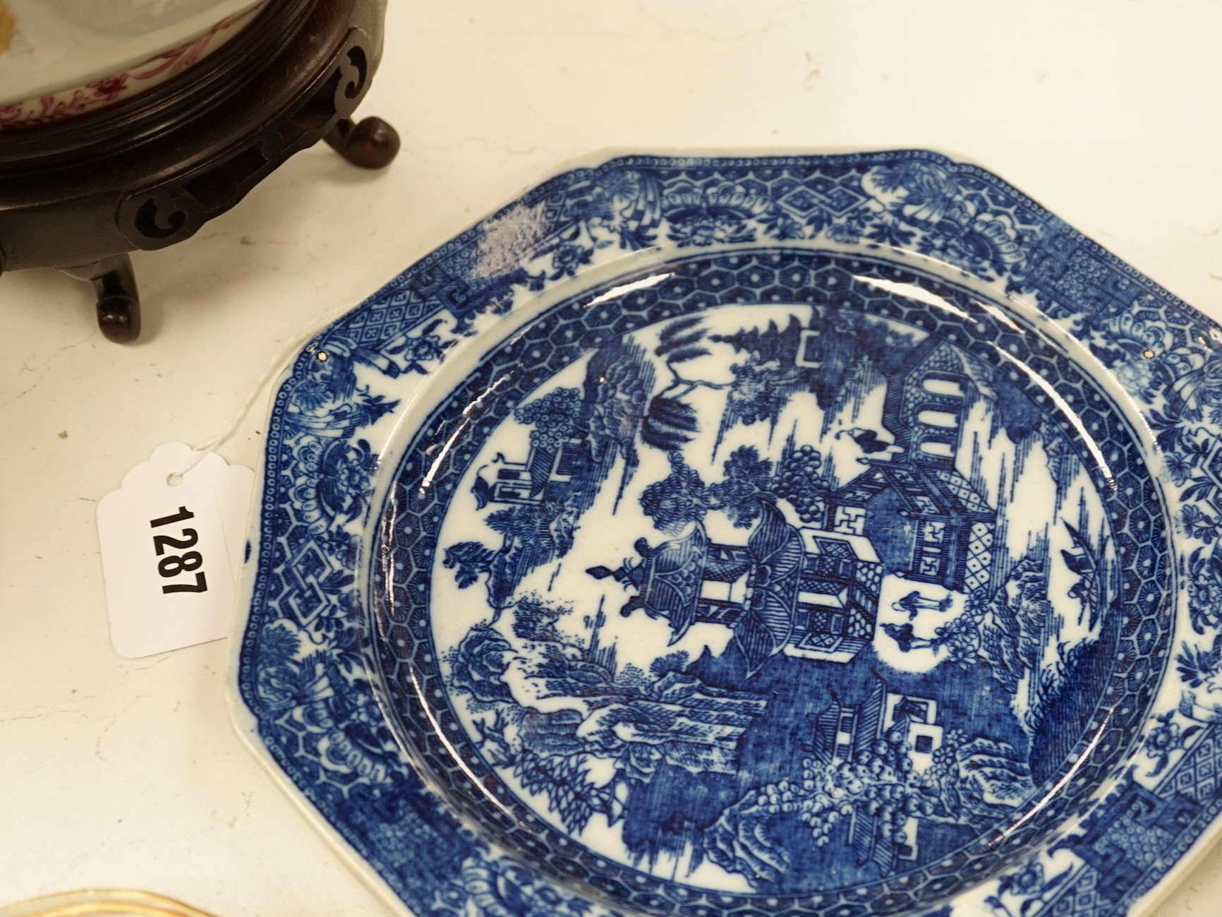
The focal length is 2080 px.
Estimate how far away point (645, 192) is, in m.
0.471
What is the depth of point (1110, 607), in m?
0.433
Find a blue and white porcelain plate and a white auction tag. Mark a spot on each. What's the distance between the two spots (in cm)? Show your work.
Blue and white porcelain plate: pixel (768, 595), depth ≈ 43.8 cm
White auction tag: pixel (173, 549), depth ≈ 45.1 cm
Gap across the image ≈ 13.0 cm
Depth gap = 45.1 - 43.8 = 1.3 cm
Distance = √(gap across the image² + depth gap²) = √(13.0² + 1.3²) = 13.1 cm
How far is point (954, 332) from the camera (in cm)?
46.6
